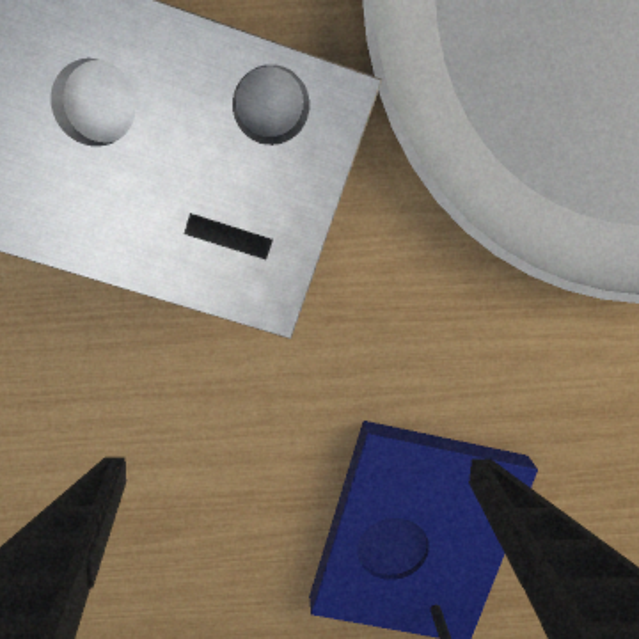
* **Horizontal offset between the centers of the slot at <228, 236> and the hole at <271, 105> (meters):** 0.037
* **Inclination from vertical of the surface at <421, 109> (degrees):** 67
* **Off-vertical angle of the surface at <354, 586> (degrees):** 90
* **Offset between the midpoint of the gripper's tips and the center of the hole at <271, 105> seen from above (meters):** 0.072
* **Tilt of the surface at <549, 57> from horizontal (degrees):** 0
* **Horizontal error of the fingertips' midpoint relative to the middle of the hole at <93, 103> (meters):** 0.088
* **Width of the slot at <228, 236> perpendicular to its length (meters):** 0.006
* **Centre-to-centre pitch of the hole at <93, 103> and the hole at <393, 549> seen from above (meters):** 0.196
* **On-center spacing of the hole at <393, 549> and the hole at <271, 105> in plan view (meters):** 0.177
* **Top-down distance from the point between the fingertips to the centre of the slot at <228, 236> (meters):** 0.041
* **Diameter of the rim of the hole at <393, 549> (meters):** 0.029
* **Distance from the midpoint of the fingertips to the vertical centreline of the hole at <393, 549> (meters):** 0.108
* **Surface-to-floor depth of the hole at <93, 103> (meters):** 0.013
